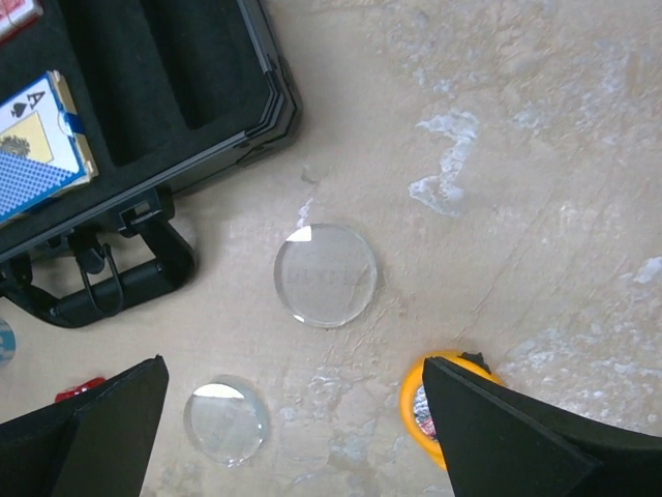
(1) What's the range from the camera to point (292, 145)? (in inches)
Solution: That's 11.1 in.
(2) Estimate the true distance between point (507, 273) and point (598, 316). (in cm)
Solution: 5.0 cm or so.
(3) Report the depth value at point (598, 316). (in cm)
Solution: That's 24.6 cm.
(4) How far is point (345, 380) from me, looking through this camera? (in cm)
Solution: Its depth is about 28.1 cm.
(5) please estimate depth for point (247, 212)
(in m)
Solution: 0.292 m or so.
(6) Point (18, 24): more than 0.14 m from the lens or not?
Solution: Yes
